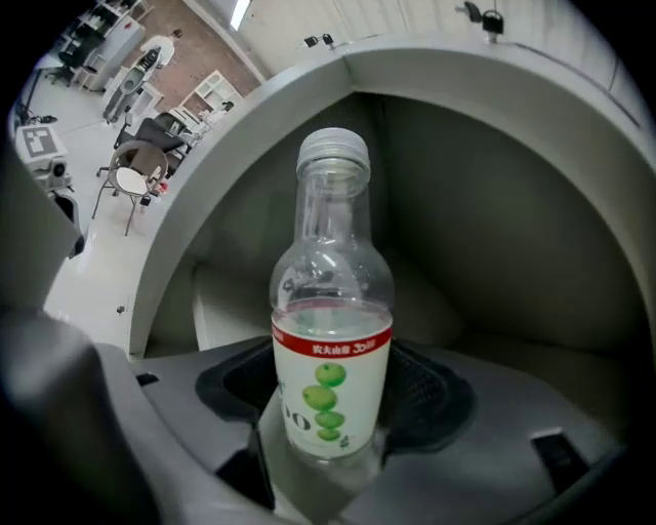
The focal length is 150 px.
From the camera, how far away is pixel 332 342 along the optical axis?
5.2 cm

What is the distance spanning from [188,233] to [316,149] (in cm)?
10.5

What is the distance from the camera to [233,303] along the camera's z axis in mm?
146

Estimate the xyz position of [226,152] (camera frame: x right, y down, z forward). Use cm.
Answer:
(-6.3, -6.6, 7.0)

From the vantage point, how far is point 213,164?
0.231 feet

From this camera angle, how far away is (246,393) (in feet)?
0.165

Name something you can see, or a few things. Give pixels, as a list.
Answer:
- clear plastic bottle [330, 339]

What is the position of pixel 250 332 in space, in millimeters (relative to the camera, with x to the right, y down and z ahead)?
(-82, 71, 140)

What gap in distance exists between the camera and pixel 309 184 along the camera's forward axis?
2.81 inches

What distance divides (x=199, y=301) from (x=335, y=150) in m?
0.158

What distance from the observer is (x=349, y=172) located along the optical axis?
0.221 ft

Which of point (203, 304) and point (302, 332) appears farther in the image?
point (203, 304)

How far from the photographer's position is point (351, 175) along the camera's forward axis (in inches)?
2.67

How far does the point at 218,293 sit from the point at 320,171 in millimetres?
150

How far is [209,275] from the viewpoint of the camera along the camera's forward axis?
13.9cm

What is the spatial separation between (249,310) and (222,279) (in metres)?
0.046

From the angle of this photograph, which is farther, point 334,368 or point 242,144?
point 242,144

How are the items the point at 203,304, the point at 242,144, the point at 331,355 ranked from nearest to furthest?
the point at 331,355
the point at 242,144
the point at 203,304
